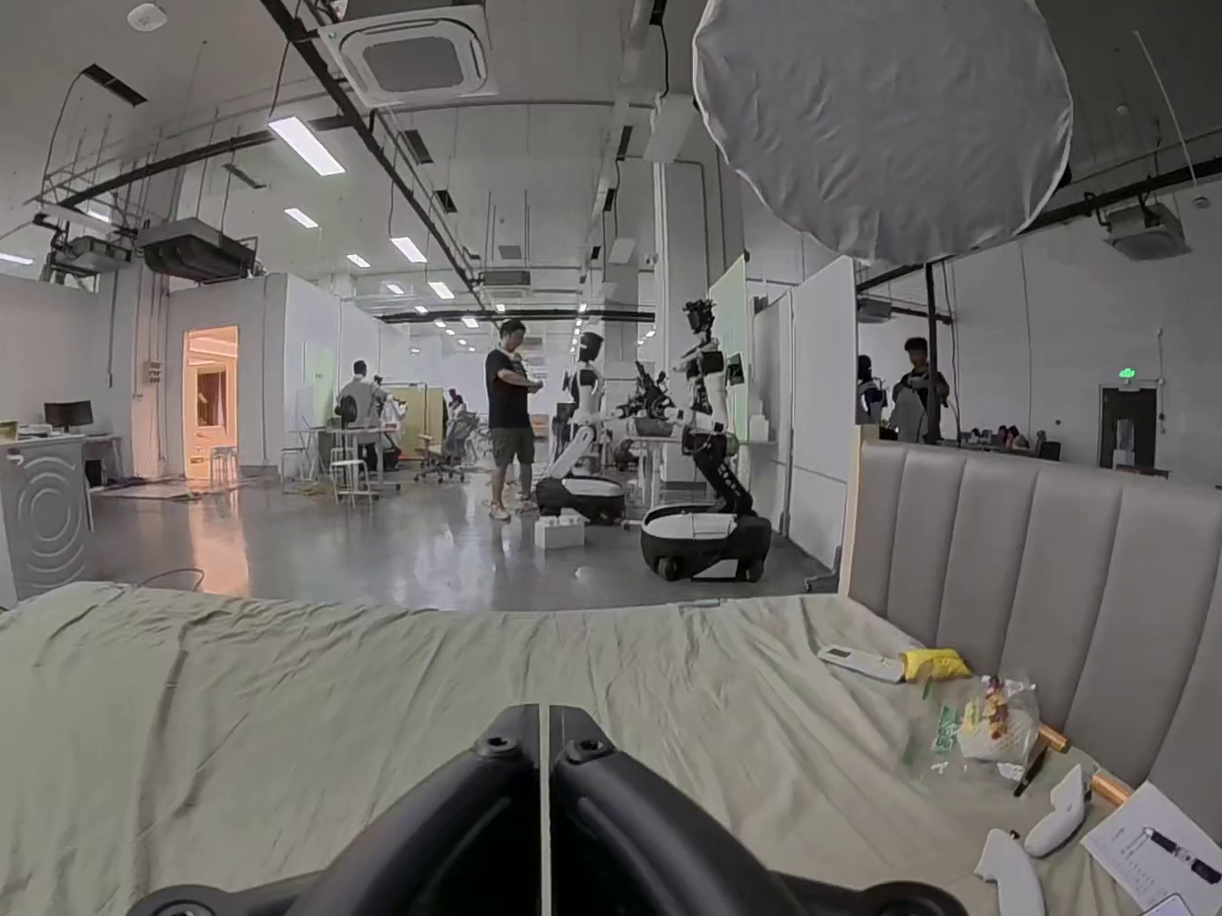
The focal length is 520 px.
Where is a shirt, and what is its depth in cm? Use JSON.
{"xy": [506, 403], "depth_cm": 424.9}
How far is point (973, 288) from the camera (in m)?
5.75
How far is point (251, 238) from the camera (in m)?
6.24
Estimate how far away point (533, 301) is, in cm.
750.1
